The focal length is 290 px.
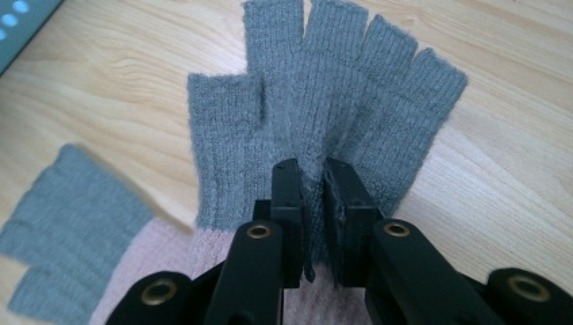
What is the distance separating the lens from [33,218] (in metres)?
0.215

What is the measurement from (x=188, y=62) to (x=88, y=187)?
12.2 cm

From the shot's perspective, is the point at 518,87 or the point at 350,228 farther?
the point at 518,87

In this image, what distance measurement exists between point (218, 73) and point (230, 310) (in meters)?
0.213

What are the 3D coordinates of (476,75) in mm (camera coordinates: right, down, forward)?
(134, -61, 205)

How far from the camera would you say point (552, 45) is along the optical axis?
0.664 feet

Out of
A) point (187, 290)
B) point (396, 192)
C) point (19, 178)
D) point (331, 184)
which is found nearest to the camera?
point (187, 290)

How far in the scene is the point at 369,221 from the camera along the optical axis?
75 mm

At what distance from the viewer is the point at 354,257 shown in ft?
0.249

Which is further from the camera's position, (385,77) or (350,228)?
(385,77)

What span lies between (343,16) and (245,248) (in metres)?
0.174

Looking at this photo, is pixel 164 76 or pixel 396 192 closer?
pixel 396 192

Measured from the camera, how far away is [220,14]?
249mm

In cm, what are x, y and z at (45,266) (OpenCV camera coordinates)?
(-16.8, 7.2, 20.3)

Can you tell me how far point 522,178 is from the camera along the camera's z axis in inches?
7.28

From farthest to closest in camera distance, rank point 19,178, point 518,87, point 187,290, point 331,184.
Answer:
point 19,178 > point 518,87 > point 331,184 > point 187,290

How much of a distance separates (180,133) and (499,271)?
0.699ft

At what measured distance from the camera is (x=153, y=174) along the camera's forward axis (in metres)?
0.220

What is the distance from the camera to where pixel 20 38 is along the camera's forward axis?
0.260m

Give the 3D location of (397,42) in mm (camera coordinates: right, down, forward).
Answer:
(72, -77, 189)

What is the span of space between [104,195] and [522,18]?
327 mm

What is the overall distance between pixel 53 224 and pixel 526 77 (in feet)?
1.144

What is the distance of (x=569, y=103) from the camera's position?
192 millimetres
